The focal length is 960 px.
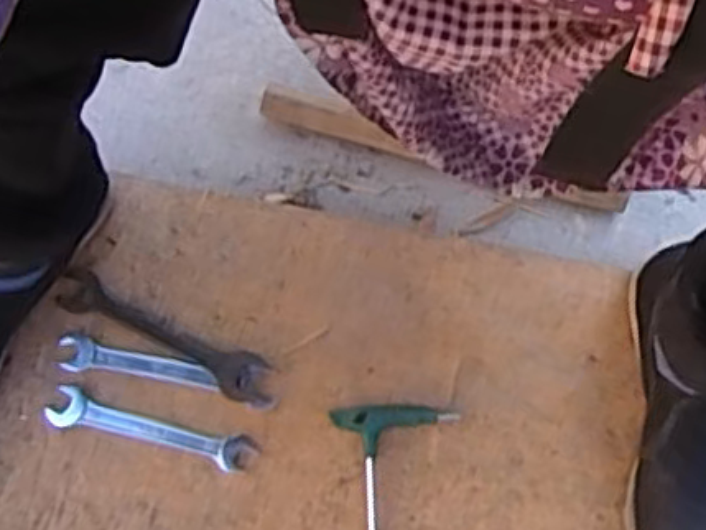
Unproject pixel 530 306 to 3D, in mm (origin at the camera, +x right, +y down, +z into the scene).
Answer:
(133, 32, 720)

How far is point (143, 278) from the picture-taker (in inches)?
27.90

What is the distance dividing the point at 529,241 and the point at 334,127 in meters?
0.179

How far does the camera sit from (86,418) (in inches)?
26.51

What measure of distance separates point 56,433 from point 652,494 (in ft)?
1.341

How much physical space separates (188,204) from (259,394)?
16.1 centimetres

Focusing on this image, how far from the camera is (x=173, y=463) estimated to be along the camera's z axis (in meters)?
0.667

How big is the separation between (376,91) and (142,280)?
0.297 meters

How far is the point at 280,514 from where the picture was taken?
663mm

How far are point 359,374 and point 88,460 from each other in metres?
0.200

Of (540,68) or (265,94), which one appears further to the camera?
(265,94)

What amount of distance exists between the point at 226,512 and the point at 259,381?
9.3 centimetres

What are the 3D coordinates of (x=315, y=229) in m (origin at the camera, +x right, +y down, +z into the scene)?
(-0.029, -0.027, 0.738)

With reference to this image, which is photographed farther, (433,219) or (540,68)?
(433,219)

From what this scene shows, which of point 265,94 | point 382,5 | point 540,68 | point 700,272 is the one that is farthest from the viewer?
point 265,94

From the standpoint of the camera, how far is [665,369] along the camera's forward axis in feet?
2.065

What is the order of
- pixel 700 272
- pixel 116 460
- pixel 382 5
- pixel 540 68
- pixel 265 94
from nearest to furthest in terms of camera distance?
pixel 382 5
pixel 540 68
pixel 700 272
pixel 116 460
pixel 265 94

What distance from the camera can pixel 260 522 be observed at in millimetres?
660

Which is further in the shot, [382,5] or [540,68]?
[540,68]

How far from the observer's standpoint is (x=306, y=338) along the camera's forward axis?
0.702m

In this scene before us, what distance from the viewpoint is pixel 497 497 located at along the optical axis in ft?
2.212

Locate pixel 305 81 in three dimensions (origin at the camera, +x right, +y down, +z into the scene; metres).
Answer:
(-0.040, -0.155, 0.808)

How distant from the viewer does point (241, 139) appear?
0.786m
